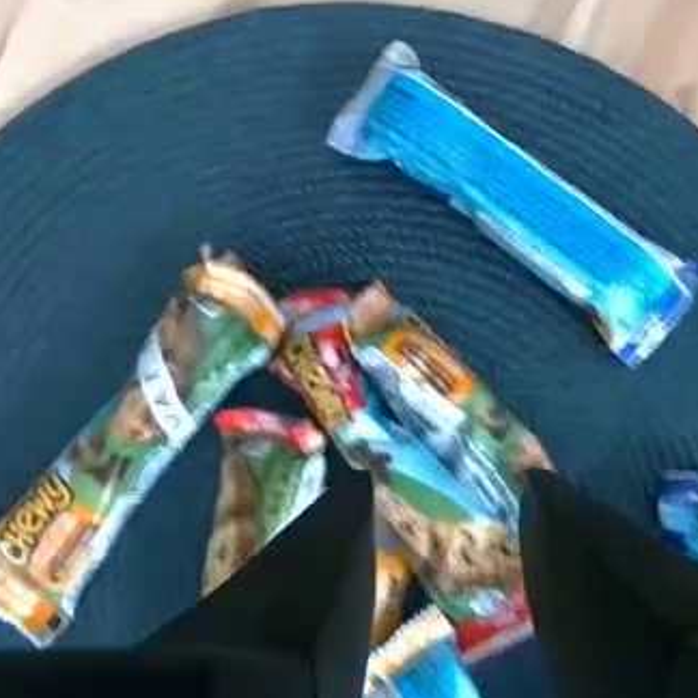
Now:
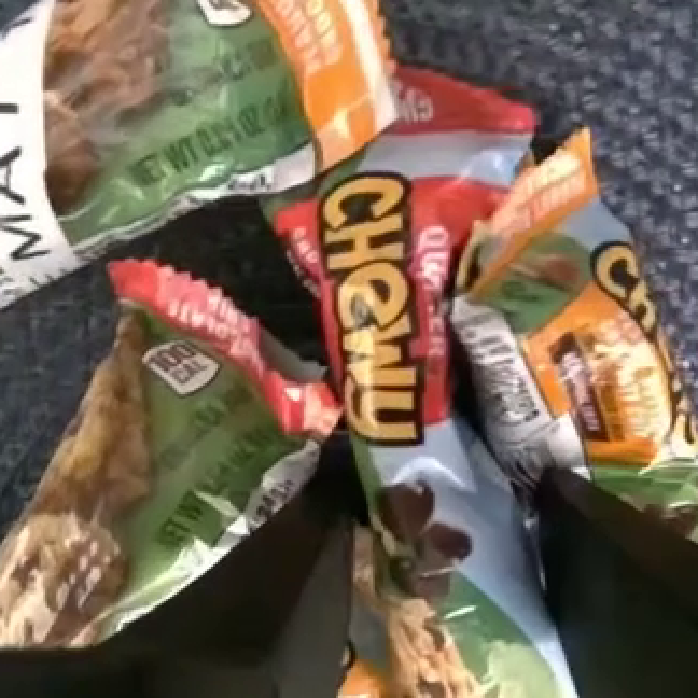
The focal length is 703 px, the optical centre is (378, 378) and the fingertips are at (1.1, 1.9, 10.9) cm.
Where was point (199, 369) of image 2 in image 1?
[262, 444]
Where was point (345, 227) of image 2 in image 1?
[294, 356]
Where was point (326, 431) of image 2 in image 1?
[321, 446]
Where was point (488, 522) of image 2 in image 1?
[400, 443]
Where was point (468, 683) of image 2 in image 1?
[419, 518]
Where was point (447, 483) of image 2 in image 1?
[371, 435]
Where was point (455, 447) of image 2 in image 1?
[369, 419]
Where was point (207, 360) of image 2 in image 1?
[261, 434]
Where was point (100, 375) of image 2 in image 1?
[224, 464]
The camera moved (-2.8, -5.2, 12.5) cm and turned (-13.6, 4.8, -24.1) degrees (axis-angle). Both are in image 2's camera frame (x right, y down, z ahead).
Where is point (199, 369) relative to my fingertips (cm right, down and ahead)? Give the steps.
Same point in image 1: (262, 444)
Lens distortion: small
Without the rotation = (262, 444) rotated by (13.6, -4.8, 24.1) degrees = (218, 213)
Parallax in y = 213 − 369 = -156 px
Pixels from centre = 213 − 378 = -165 px
Depth = (focal length × move down − pixels from centre × move ahead) / parallax = (703 × (-5.2) − (-165) × 12.5) / (-156) = (-3655.6 − (-2062.5)) / (-156) = -1593.1 / (-156) = 10.2 cm
Right of the camera = (x − centre x) × depth / focal length = (199 − 378) × 10.2 / 703 = -2.6 cm
Down from the camera = (y − centre y) × depth / focal length = (369 − 378) × 10.2 / 703 = -0.1 cm
From the fingertips = (right, down, depth) − fingertips = (-2.6, -0.1, 10.2) − (1.1, 1.9, 10.9) = (-3.7, -2.0, -0.7) cm
If I closed now, would that point be between the fingertips? no
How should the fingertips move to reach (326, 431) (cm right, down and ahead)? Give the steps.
Same point in image 1: (321, 446)
Lens distortion: small
Without the rotation = (321, 446) rotated by (13.6, -4.8, 24.1) degrees = (274, 240)
Parallax in y = 240 − 431 = -191 px
Pixels from centre = 240 − 378 = -138 px
Depth = (focal length × move down − pixels from centre × move ahead) / parallax = (703 × (-5.2) − (-138) × 12.5) / (-191) = (-3655.6 − (-1725)) / (-191) = -1930.6 / (-191) = 10.1 cm
Right of the camera = (x − centre x) × depth / focal length = (326 − 378) × 10.1 / 703 = -0.7 cm
Down from the camera = (y − centre y) × depth / focal length = (431 − 378) × 10.1 / 703 = 0.8 cm
From the fingertips = (right, down, depth) − fingertips = (-0.7, 0.8, 10.1) − (1.1, 1.9, 10.9) = (-1.8, -1.1, -0.8) cm
If I closed now, would that point be between the fingertips? maybe
